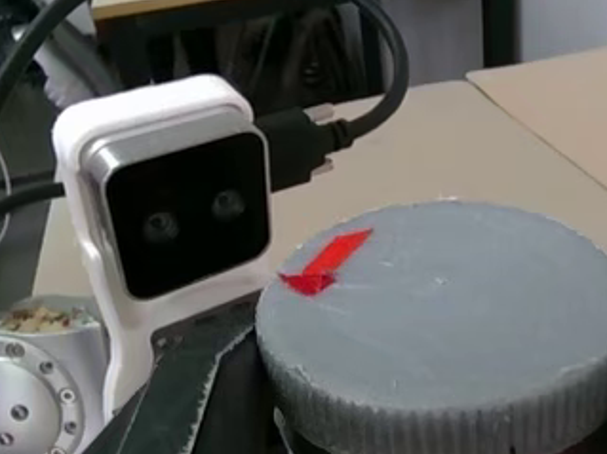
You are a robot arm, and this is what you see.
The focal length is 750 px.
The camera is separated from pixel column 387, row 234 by 4 inches.
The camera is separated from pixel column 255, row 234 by 8 inches.
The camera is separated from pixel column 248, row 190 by 7 inches.
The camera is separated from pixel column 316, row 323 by 4 inches.
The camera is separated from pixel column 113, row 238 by 7 inches.
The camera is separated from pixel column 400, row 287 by 4 inches.
